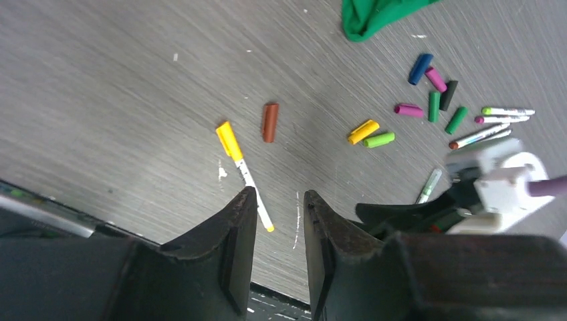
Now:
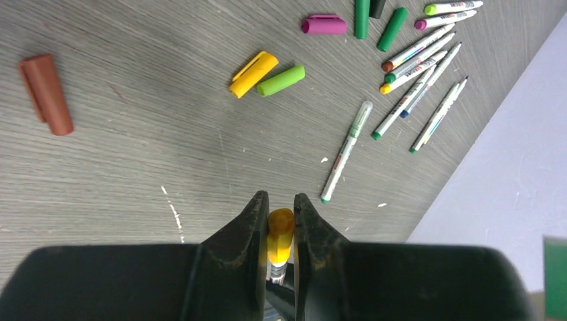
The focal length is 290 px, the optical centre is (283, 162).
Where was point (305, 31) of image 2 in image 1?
[397, 112]
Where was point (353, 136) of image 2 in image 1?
[425, 194]
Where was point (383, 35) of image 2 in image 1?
[449, 123]
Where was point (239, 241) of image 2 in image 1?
on the gripper
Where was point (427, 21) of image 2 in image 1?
[485, 118]
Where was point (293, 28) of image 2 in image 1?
[389, 110]
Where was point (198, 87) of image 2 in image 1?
[332, 134]
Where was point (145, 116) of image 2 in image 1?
[302, 144]
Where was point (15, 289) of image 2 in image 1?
on the gripper
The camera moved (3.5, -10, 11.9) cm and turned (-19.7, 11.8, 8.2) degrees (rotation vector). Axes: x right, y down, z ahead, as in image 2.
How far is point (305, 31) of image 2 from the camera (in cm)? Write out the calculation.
In image 1: (397, 112)
Lens distortion: small
Corrected for the turn = (397, 112) rotated by (19.7, -11.8, -8.2) degrees = (326, -9)
Parallax in y = -9 - 31 = -40 px
Pixels from centre = -9 - 162 = -171 px
Depth = (focal length × move down - pixels from centre × move ahead) / parallax = (290 × (-10) - (-171) × 11.9) / (-40) = (-2900 - (-2034.9)) / (-40) = -865.1 / (-40) = 21.6 cm
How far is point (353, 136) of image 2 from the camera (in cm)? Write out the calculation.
In image 1: (425, 194)
Lens distortion: small
Corrected for the turn = (425, 194) rotated by (19.7, -11.8, -8.2) degrees = (356, 78)
Parallax in y = 78 - 136 = -58 px
Pixels from centre = 78 - 162 = -84 px
Depth = (focal length × move down - pixels from centre × move ahead) / parallax = (290 × (-10) - (-84) × 11.9) / (-58) = (-2900 - (-999.6)) / (-58) = -1900.4 / (-58) = 32.8 cm
